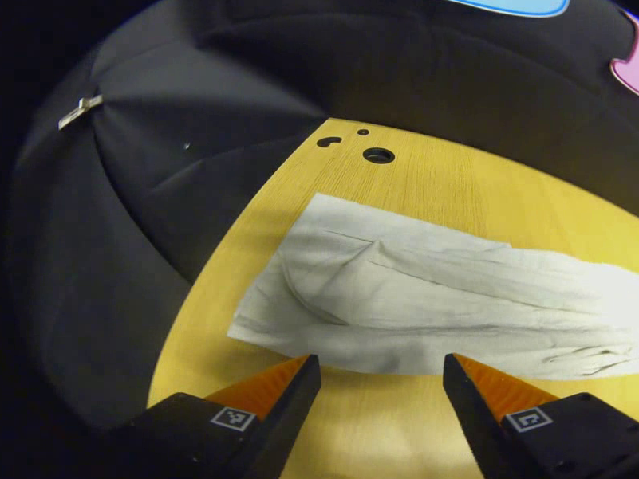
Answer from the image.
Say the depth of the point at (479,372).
3.7 inches
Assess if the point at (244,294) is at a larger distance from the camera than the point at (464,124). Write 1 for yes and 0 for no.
0
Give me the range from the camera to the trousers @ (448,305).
8.2 inches
